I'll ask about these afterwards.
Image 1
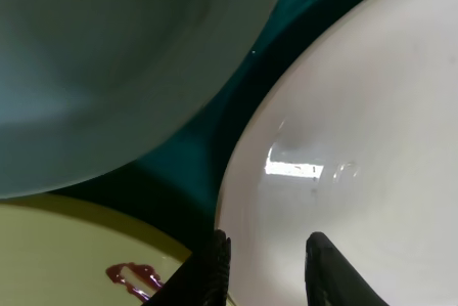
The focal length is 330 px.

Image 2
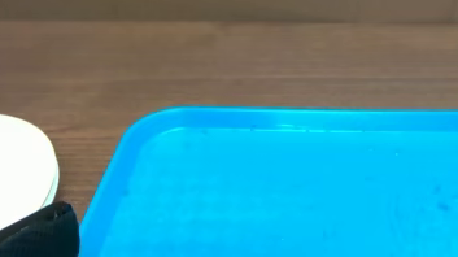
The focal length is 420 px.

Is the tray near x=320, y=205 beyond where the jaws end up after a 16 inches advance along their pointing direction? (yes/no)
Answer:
no
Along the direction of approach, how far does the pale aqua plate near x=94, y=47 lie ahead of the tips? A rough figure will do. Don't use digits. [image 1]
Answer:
one inch
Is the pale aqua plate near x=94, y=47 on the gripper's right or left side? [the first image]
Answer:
left
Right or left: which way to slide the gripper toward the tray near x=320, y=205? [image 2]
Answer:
right
